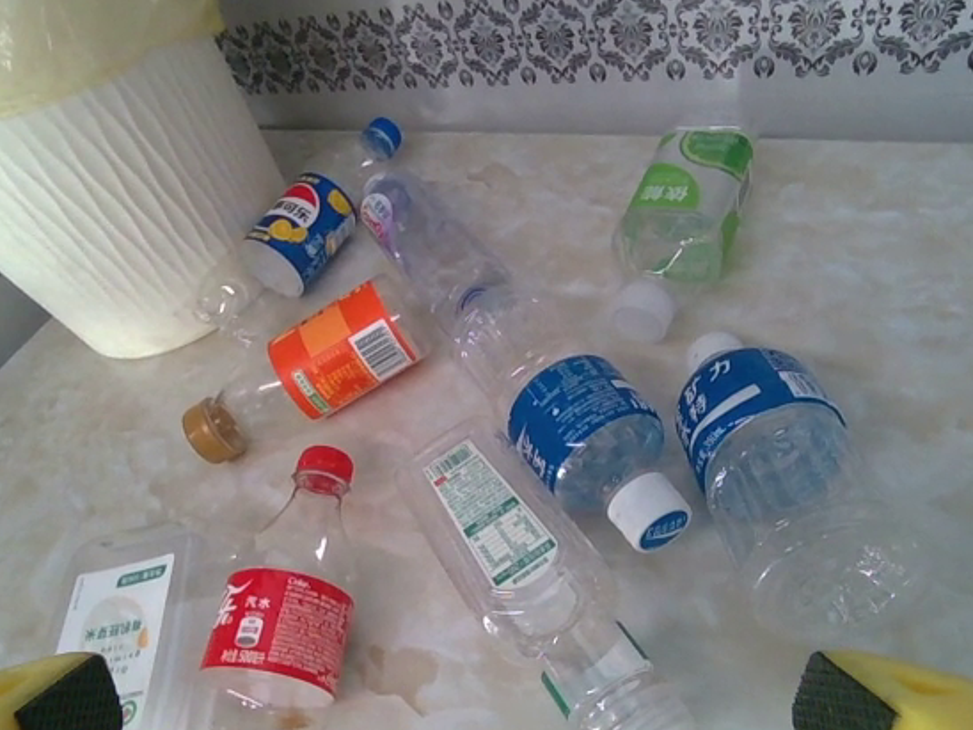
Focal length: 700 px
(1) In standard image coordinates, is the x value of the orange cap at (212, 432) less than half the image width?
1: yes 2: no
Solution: 1
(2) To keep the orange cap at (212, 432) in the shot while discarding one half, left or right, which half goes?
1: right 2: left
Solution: 1
